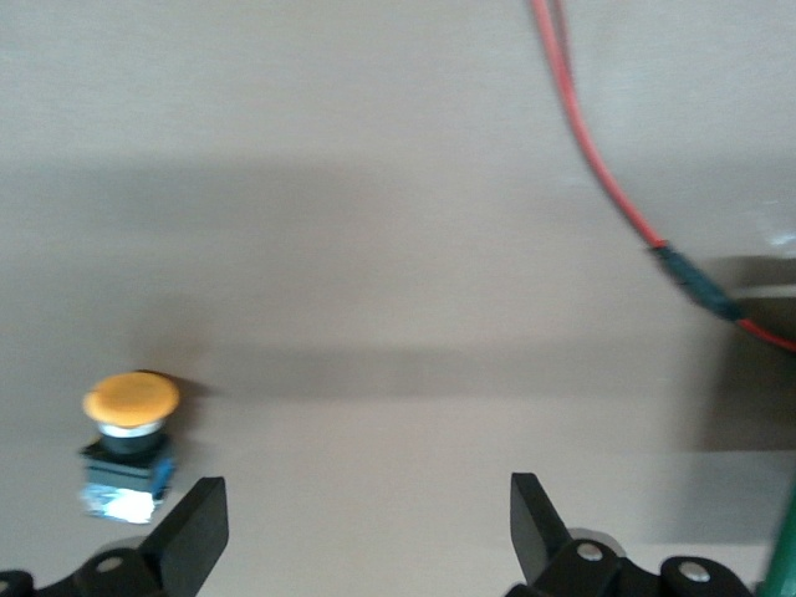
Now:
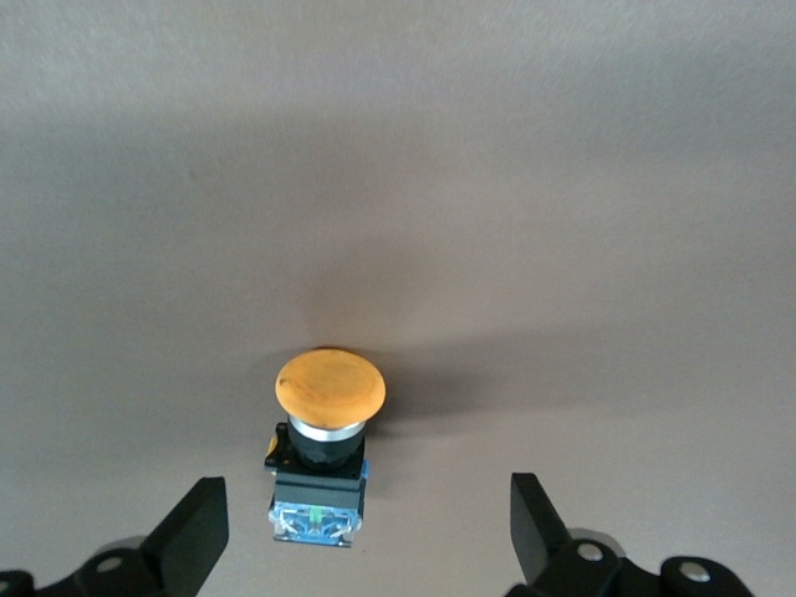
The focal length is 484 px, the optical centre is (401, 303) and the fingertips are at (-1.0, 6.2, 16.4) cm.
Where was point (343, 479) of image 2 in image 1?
[138, 468]
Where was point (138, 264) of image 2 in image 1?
out of view
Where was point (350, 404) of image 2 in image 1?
[143, 411]
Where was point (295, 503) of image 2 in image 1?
[102, 484]
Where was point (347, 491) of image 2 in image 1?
[141, 478]
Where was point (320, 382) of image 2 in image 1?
[125, 395]
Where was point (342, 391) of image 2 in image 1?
[139, 402]
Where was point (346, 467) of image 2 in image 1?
[145, 459]
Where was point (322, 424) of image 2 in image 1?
[122, 425]
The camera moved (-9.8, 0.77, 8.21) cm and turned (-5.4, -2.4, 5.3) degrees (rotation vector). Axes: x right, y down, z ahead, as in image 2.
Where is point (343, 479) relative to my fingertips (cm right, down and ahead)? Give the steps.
Same point in image 1: (138, 468)
Lens distortion: small
With the camera's turn undone = (138, 468) rotated by (5.4, 2.4, -5.3) degrees = (184, 437)
Parallax in x = 184 − 343 = -159 px
Pixels from centre = 184 − 401 = -217 px
Depth = (focal length × move right − pixels from centre × move ahead) / parallax = (484 × (-9.8) − (-217) × 8.21) / (-159) = (-4743.2 − (-1781.57)) / (-159) = -2961.63 / (-159) = 18.6 cm
Right of the camera = (x − centre x) × depth / focal length = (343 − 401) × 18.6 / 484 = -2.2 cm
Down from the camera = (y − centre y) × depth / focal length = (479 − 303) × 18.6 / 484 = 6.8 cm
Offset = (right, down, depth) − fingertips = (-2.2, 6.8, 18.6) − (-1.0, 6.2, 16.4) = (-1.2, 0.6, 2.2) cm
If I closed now, would that point be between the fingertips? no
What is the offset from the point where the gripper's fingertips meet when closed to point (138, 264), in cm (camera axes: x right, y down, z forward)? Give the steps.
Same point in image 1: out of view, so can't triangulate
Estimated depth ≈ 17.0 cm
Right of the camera = (x − centre x) × depth / focal length = (138 − 401) × 17.0 / 484 = -9.2 cm
Down from the camera = (y − centre y) × depth / focal length = (264 − 303) × 17.0 / 484 = -1.4 cm
Offset = (right, down, depth) − fingertips = (-9.2, -1.4, 17.0) − (-1.0, 6.2, 16.4) = (-8.2, -7.6, 0.6) cm
If I closed now, would that point be between the fingertips? no
